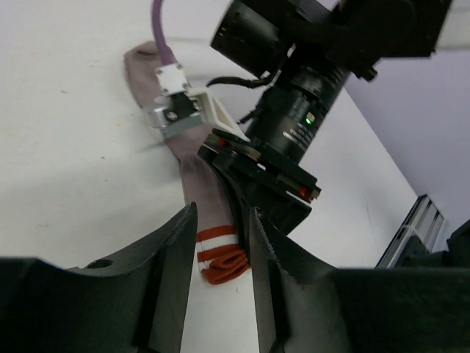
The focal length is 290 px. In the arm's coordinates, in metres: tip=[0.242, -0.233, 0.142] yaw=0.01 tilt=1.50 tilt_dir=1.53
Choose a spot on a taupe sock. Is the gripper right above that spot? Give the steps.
Taupe sock: at (200, 180)
Going straight down, the gripper lands at: (139, 272)
Error right in the image ≈ 0.045 m
Error up in the image ≈ 0.108 m
Image right, in the arm's axes = (cos(yaw), sin(yaw)) = (cos(0.01), sin(0.01)) = (1.000, 0.010)
Image up, in the arm's axes = (-sin(yaw), cos(yaw)) = (-0.010, 1.000)
Move = error right × image right + error up × image up = 0.045 × (1.000, 0.010) + 0.108 × (-0.010, 1.000) = (0.044, 0.108) m
Target = tip + move = (0.242, -0.233) + (0.044, 0.108) = (0.286, -0.125) m
Length of the move = √(0.044² + 0.108²) = 0.117 m
Lined up (within 0.02 m)? 0.117 ≥ 0.02, so no
